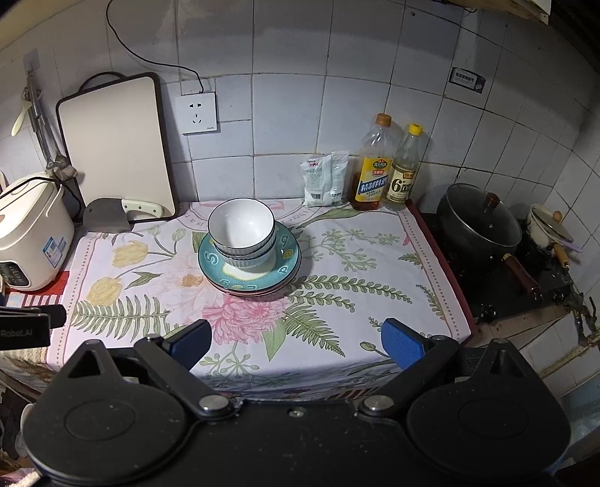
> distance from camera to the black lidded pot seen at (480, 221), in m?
0.603 m
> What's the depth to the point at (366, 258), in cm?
60.9 cm
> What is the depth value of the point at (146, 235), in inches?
23.8 in
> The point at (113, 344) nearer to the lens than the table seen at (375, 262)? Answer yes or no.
Yes
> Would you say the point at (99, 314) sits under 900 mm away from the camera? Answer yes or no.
Yes
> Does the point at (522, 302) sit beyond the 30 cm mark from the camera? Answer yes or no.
Yes
